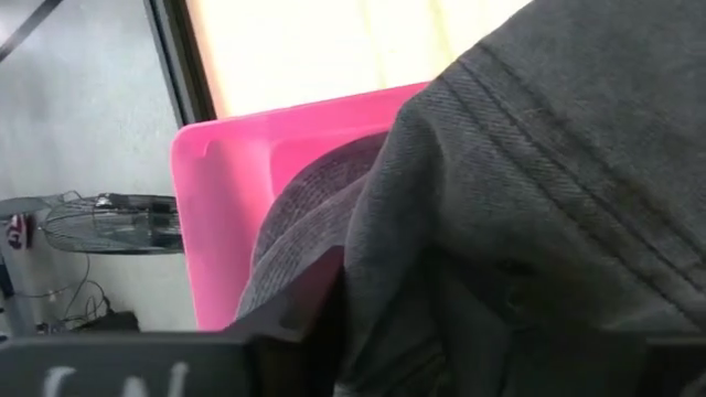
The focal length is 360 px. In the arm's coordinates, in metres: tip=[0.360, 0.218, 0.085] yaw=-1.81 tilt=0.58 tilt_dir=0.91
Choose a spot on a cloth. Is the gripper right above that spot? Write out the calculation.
Cloth: at (374, 275)
Where the gripper would land: (389, 264)
Error right in the picture: about 0.009 m, ignoring height (the point only appears left of the landing spot because of the viewpoint)
Error up in the picture: about 0.005 m, ignoring height (the point only appears below the landing spot because of the viewpoint)
Picture right, in the arm's axes = (cos(yaw), sin(yaw)) = (cos(-1.81), sin(-1.81)) = (-0.237, -0.972)
Picture up, in the arm's axes = (-sin(yaw), cos(yaw)) = (0.972, -0.237)
Move = error right * picture right + error up * picture up = 0.009 * (-0.237, -0.972) + 0.005 * (0.972, -0.237) = (0.003, -0.010) m
Goal = tip + move = (0.360, 0.218) + (0.003, -0.010) = (0.363, 0.208) m
Length of the move = sqrt(0.003^2 + (-0.010)^2) = 0.010 m
Lined up (within 0.02 m)? 0.010 < 0.02, so yes
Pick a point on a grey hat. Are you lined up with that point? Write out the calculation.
Grey hat: at (531, 165)
Where the gripper would land: (389, 264)
Error right in the picture: about 0.040 m
Error up in the picture: about 0.030 m
Picture right, in the arm's axes = (cos(yaw), sin(yaw)) = (cos(-1.81), sin(-1.81)) = (-0.237, -0.972)
Picture up, in the arm's axes = (-sin(yaw), cos(yaw)) = (0.972, -0.237)
Move = error right * picture right + error up * picture up = 0.040 * (-0.237, -0.972) + 0.030 * (0.972, -0.237) = (0.020, -0.046) m
Goal = tip + move = (0.360, 0.218) + (0.020, -0.046) = (0.380, 0.172) m
Length of the move = sqrt(0.020^2 + (-0.046)^2) = 0.050 m
Lined up (within 0.02 m)? 0.050 >= 0.02, so no
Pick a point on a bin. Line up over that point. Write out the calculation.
Bin: at (221, 221)
Where the gripper would land: (389, 264)
Error right in the picture: about -0.131 m
Error up in the picture: about -0.005 m, ignoring height (the point only appears above the landing spot because of the viewpoint)
Picture right, in the arm's axes = (cos(yaw), sin(yaw)) = (cos(-1.81), sin(-1.81)) = (-0.237, -0.972)
Picture up, in the arm's axes = (-sin(yaw), cos(yaw)) = (0.972, -0.237)
Move = error right * picture right + error up * picture up = -0.131 * (-0.237, -0.972) + (-0.005) * (0.972, -0.237) = (0.026, 0.129) m
Goal = tip + move = (0.360, 0.218) + (0.026, 0.129) = (0.386, 0.347) m
Length of the move = sqrt(0.026^2 + 0.129^2) = 0.132 m
Already lined up (within 0.02 m)? 0.132 >= 0.02, so no
